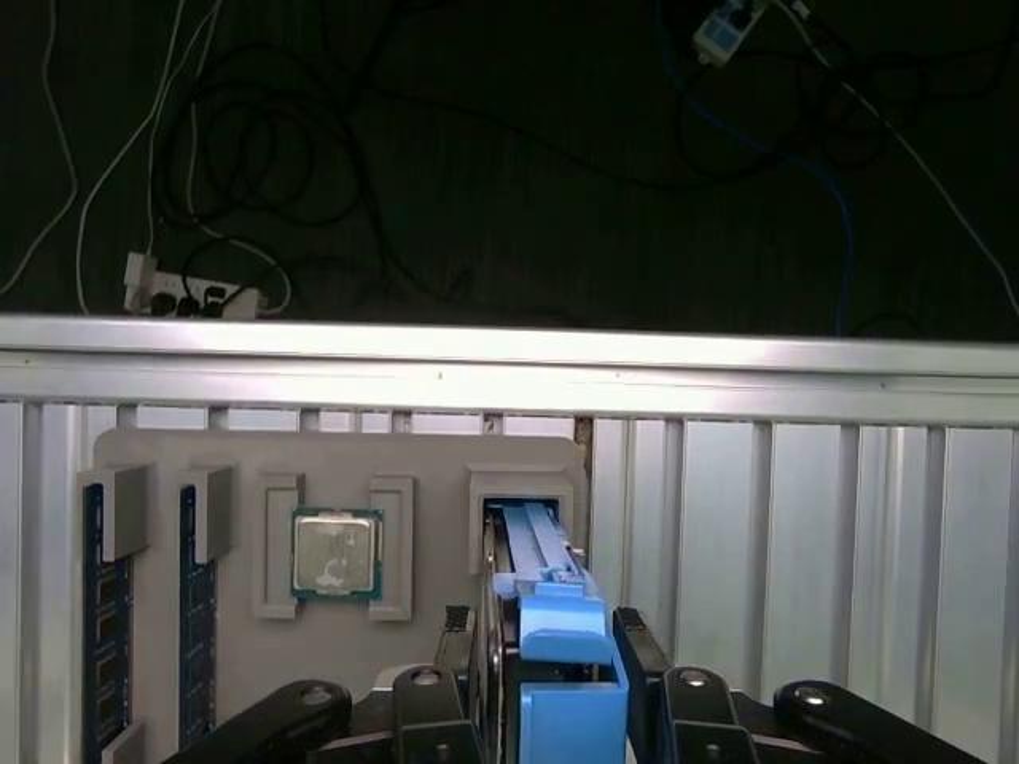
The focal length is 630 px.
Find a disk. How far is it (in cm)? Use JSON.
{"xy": [548, 615], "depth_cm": 13.1}
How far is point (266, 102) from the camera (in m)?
1.09
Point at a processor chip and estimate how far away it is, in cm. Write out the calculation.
Position in the image: (335, 556)
Edges: (292, 553), (382, 555)
Size in pixels = sqrt((382 - 292)^2 + (555 - 553)^2) = 90 px
Physical size ≈ 3.6 cm
Distance from the camera = focal length * physical size / size in pixels = 630 * 3.6 / 90 = 25.2 cm
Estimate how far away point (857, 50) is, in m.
1.10
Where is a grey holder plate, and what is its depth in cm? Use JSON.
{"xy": [241, 463], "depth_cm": 26.2}
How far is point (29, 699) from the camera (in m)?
0.27
